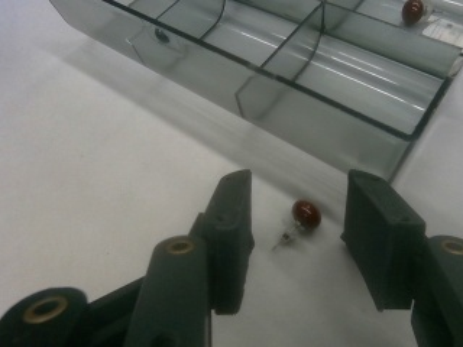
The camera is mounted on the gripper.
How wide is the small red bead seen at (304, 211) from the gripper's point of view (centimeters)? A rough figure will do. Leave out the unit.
1
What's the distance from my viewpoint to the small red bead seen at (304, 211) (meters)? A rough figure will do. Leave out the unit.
0.11
